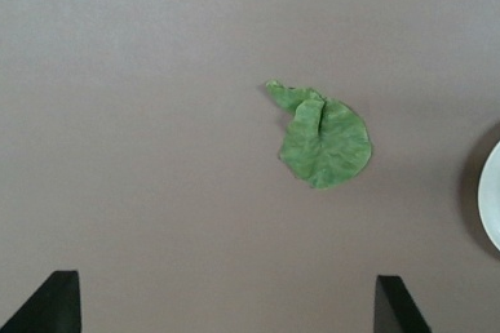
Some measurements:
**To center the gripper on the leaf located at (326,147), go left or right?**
Right.

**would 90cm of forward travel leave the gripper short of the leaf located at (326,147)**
No.

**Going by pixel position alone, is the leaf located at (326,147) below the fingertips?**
No.

